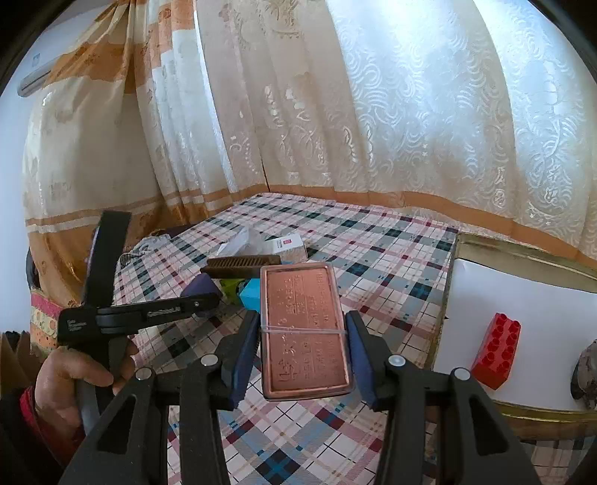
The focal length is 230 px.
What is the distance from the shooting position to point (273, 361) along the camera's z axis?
98 mm

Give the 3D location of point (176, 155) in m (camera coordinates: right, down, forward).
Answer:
(-0.564, -0.463, 0.855)

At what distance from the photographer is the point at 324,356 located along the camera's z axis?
0.100 meters

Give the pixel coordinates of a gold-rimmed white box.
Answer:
[522, 294]

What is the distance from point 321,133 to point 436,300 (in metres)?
0.377

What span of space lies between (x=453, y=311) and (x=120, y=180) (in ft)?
4.244

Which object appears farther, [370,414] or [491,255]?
[491,255]

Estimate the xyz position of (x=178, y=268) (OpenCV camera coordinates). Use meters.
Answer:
(-0.217, 0.021, 0.366)

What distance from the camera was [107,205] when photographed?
782 millimetres

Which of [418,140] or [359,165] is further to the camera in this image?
[359,165]

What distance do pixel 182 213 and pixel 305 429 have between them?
119.6cm

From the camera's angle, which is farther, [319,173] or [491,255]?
[319,173]

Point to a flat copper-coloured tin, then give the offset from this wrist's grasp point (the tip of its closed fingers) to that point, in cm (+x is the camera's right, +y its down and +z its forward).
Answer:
[304,328], offset (0.1, -0.1, -2.1)

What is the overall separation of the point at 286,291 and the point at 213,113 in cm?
64.9

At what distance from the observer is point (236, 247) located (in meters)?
0.290

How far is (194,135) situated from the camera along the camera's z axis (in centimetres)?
64.0

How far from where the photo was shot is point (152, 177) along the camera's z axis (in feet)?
3.260

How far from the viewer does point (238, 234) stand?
31.1 centimetres

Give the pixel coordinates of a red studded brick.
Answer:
(496,350)

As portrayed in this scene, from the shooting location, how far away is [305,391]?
89 millimetres
